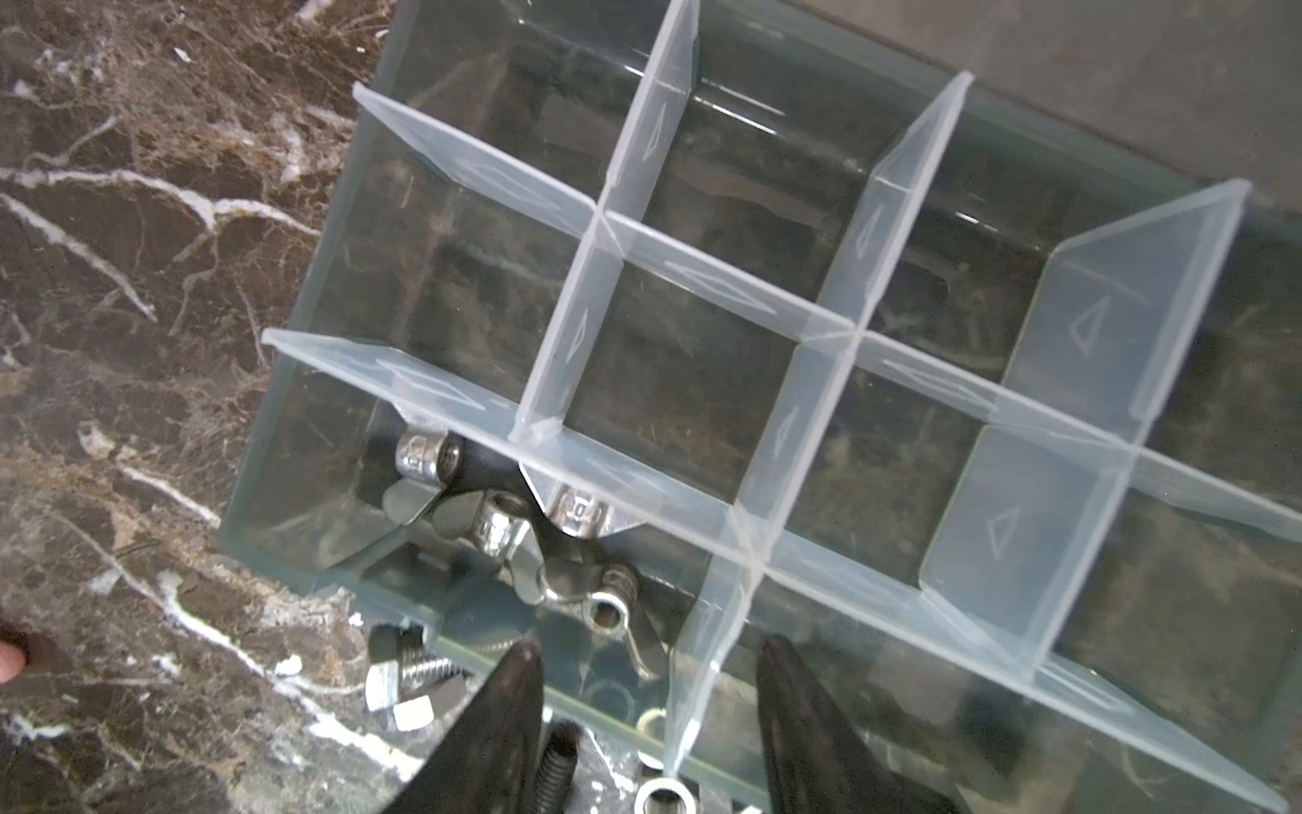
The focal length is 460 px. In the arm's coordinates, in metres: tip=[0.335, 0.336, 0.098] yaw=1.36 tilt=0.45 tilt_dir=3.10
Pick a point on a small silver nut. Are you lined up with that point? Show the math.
Small silver nut: at (427, 456)
Spot straight below the gripper: (662, 539)
Gap right in the picture ≈ -0.082 m
Gap up in the picture ≈ 0.033 m
Picture right, in the arm's axes = (cos(yaw), sin(yaw)) = (cos(1.36), sin(1.36)) = (0.209, 0.978)
Picture up, in the arm's axes = (-sin(yaw), cos(yaw)) = (-0.978, 0.209)
Move = gap right * picture right + gap up * picture up = -0.082 * (0.209, 0.978) + 0.033 * (-0.978, 0.209) = (-0.049, -0.073) m
Target = tip + move = (0.335, 0.336) + (-0.049, -0.073) = (0.286, 0.263) m
Distance to move = sqrt((-0.049)^2 + (-0.073)^2) = 0.088 m
Lined up (within 0.02 m)? 0.088 >= 0.02, so no
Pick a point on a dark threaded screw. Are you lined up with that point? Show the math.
Dark threaded screw: at (553, 778)
Spot straight below the gripper: (662, 539)
Gap right in the picture ≈ -0.041 m
Gap up in the picture ≈ -0.084 m
Picture right, in the arm's axes = (cos(yaw), sin(yaw)) = (cos(1.36), sin(1.36)) = (0.209, 0.978)
Picture up, in the arm's axes = (-sin(yaw), cos(yaw)) = (-0.978, 0.209)
Move = gap right * picture right + gap up * picture up = -0.041 * (0.209, 0.978) + (-0.084) * (-0.978, 0.209) = (0.074, -0.058) m
Target = tip + move = (0.335, 0.336) + (0.074, -0.058) = (0.409, 0.278) m
Distance to move = sqrt(0.074^2 + (-0.058)^2) = 0.094 m
Lined up (within 0.02 m)? 0.094 >= 0.02, so no
